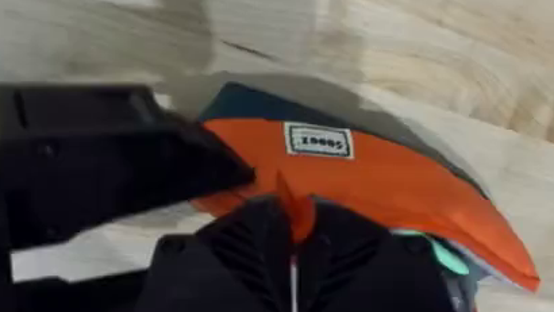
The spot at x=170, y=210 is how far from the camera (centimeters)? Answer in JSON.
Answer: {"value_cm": 31.5}
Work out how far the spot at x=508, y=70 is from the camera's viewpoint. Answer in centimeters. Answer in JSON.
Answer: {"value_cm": 31.1}
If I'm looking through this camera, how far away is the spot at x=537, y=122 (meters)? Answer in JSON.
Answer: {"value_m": 0.334}
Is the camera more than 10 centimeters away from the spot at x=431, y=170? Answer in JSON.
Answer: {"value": true}
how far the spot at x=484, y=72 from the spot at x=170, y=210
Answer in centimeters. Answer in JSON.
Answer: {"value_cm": 21.6}
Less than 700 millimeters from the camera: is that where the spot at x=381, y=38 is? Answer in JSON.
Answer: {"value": true}
